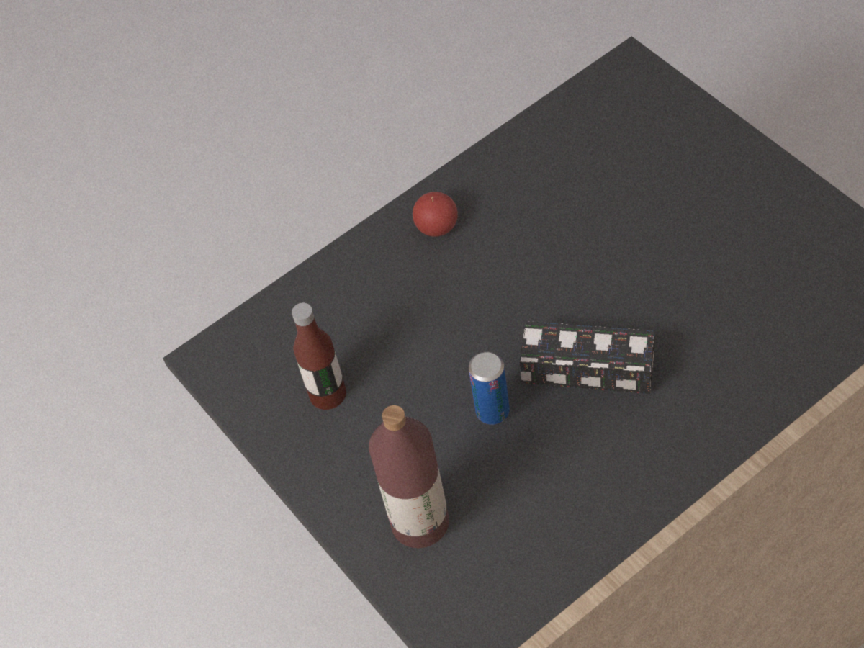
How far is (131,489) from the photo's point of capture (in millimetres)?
3103

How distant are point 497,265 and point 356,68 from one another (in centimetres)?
136.1

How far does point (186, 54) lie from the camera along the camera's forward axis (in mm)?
3811

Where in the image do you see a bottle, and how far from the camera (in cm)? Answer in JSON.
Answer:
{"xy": [317, 361], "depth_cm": 226.4}

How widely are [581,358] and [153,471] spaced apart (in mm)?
1179

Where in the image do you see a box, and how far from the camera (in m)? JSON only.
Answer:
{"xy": [587, 357], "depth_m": 2.303}

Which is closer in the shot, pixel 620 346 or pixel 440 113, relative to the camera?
pixel 620 346

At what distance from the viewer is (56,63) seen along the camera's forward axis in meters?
3.845

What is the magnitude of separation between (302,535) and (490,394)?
0.885 meters

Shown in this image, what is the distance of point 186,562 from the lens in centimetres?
299.3

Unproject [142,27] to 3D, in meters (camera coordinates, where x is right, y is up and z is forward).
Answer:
(-0.752, 0.771, 3.886)

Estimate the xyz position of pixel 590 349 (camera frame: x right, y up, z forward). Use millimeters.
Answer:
(245, -39, 2310)

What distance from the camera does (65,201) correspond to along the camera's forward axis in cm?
357.2

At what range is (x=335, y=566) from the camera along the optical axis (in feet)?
9.688

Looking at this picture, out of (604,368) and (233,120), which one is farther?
(233,120)

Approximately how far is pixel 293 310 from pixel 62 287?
137.8 centimetres

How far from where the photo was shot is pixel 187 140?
3.641 meters

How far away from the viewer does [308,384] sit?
2.328 meters

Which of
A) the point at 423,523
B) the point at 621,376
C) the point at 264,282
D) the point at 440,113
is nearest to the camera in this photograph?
the point at 423,523
